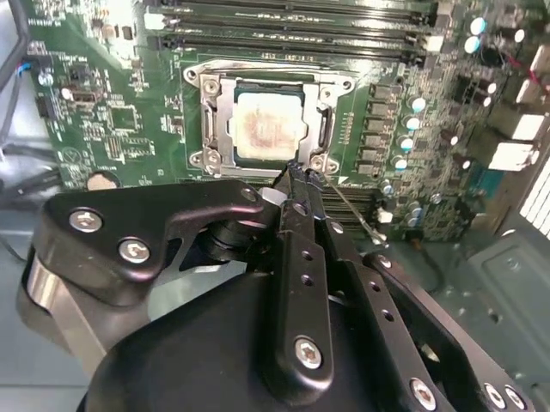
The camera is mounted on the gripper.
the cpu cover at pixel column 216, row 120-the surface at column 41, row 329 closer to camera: the surface at column 41, row 329
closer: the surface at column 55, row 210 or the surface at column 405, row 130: the surface at column 55, row 210
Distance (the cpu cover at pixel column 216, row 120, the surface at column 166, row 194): 131 mm
